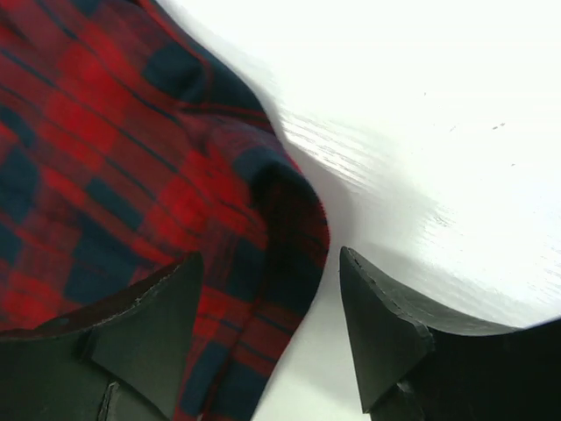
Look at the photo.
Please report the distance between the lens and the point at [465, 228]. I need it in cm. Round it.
around 16 cm
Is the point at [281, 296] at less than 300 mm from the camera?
yes
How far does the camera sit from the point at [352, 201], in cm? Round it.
around 18 cm
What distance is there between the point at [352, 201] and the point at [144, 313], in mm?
around 121 mm
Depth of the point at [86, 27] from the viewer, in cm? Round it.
around 19 cm
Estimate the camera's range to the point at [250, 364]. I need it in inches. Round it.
around 8 in
